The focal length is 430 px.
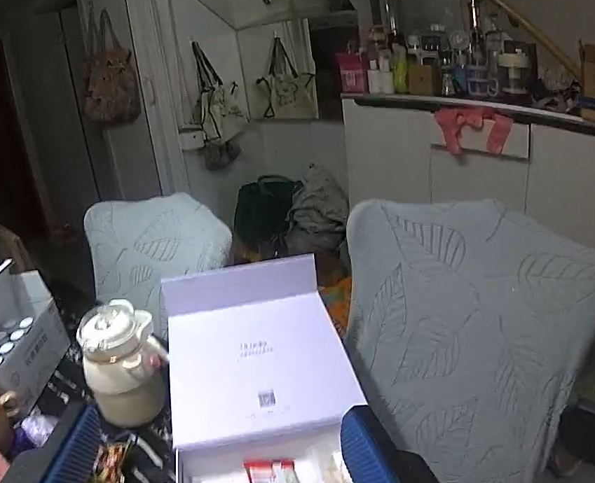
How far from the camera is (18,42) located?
9.109ft

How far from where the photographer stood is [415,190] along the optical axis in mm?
1686

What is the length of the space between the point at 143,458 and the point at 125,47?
6.631ft

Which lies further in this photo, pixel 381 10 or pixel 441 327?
pixel 381 10

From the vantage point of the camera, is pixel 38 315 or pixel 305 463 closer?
pixel 305 463

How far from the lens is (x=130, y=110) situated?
6.647 feet

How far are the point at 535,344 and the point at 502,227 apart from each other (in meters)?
0.181

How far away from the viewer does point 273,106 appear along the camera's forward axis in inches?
96.55

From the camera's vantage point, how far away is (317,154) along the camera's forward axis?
2.302 metres

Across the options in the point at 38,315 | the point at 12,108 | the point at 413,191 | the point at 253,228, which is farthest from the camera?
the point at 12,108

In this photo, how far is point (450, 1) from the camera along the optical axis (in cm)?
162.8

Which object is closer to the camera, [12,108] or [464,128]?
[464,128]

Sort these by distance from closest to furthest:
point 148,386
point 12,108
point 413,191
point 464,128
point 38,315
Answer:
point 148,386
point 38,315
point 464,128
point 413,191
point 12,108

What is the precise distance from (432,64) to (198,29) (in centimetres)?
117.3

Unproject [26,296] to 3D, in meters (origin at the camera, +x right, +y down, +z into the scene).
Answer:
(-0.473, 0.088, 0.644)

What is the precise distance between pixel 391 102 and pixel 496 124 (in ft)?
1.476

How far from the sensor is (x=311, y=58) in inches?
102.52

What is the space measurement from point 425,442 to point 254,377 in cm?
33.2

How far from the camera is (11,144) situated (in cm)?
308.4

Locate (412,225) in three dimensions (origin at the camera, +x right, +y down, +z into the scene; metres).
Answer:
(0.185, -0.028, 0.674)

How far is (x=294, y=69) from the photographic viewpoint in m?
2.521

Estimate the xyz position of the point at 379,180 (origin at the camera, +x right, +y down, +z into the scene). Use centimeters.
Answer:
(34.8, -25.9, 178.1)

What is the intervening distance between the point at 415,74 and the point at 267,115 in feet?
3.584
